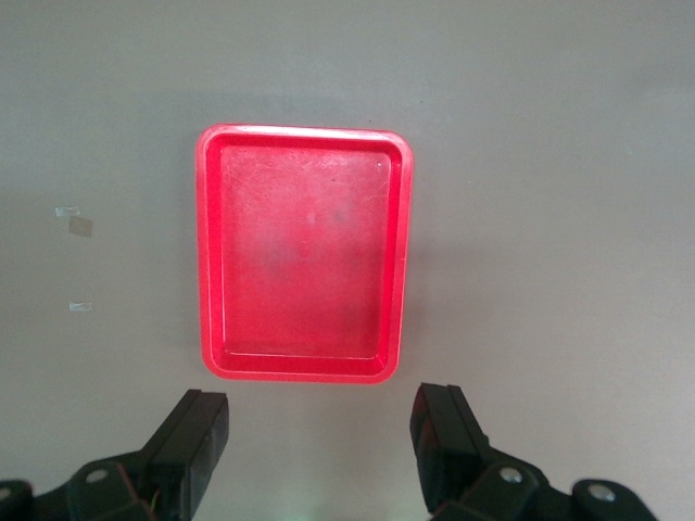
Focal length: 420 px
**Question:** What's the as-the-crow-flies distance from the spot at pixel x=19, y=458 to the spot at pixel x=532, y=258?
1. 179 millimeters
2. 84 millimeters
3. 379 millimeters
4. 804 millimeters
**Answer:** 4

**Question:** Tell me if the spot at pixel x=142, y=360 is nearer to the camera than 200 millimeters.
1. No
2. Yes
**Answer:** 1

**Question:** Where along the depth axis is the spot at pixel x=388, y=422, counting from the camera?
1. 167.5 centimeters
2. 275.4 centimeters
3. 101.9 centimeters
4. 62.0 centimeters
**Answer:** 4

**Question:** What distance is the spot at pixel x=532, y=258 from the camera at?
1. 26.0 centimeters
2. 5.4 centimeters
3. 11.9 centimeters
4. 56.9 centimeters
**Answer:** 4

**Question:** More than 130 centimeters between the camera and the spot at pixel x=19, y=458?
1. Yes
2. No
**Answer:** 2

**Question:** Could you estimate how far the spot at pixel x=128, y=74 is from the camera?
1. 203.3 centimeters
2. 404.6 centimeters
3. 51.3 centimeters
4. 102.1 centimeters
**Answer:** 3

